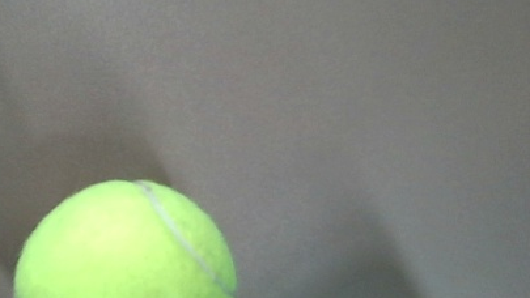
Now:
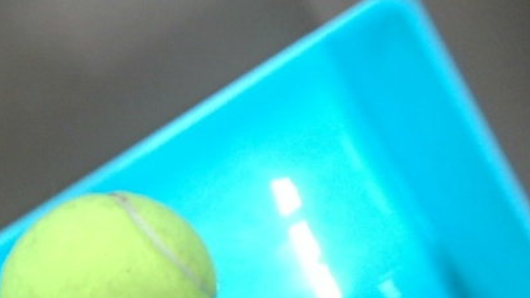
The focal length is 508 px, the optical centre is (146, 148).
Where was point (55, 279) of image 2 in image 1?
moved
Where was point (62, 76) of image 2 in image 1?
out of view
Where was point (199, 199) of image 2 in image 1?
out of view
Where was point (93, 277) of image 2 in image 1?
moved
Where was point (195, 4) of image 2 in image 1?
out of view
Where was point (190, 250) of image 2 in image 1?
moved
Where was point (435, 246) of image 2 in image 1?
out of view
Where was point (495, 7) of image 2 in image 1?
out of view
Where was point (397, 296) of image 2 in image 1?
out of view
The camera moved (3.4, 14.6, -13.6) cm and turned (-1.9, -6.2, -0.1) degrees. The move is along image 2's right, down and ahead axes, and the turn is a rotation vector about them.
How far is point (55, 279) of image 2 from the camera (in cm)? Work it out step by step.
Match in image 1: it moved, so can't triangulate
Depth ≈ 12.8 cm
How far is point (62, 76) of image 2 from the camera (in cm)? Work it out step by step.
Match in image 1: out of view, so can't triangulate
Depth ≈ 32.8 cm
